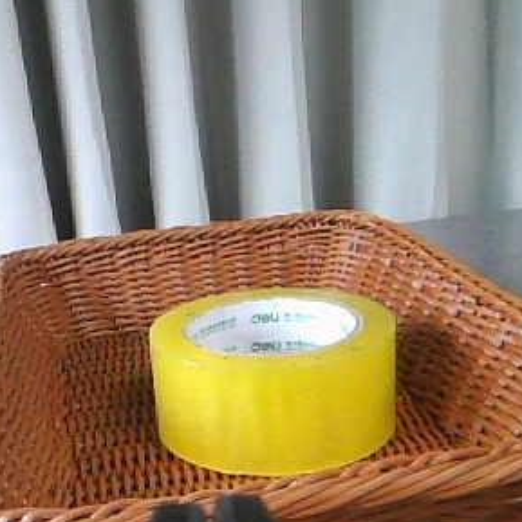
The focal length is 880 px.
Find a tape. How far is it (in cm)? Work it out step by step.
Position in the image: (273, 382)
Edges: (154, 381), (394, 381)
Size in the image = 394 - 154 = 240 px
Real size ≈ 10.3 cm
Distance from the camera = focal length · real size / size in the image = 880 · 10.3 / 240 = 37.8 cm
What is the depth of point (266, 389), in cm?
35.0
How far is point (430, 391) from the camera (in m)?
0.416
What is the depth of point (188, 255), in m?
0.544
